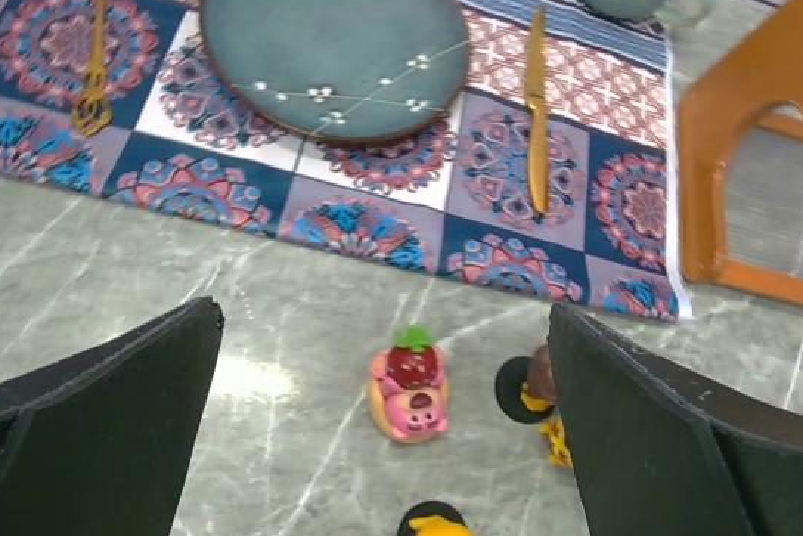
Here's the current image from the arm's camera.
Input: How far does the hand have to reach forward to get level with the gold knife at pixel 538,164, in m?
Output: 0.273
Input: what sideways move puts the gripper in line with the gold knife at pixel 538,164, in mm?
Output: right 110
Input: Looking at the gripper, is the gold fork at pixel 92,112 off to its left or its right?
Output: left
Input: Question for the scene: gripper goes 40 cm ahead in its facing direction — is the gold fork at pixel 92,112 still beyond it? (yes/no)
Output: no
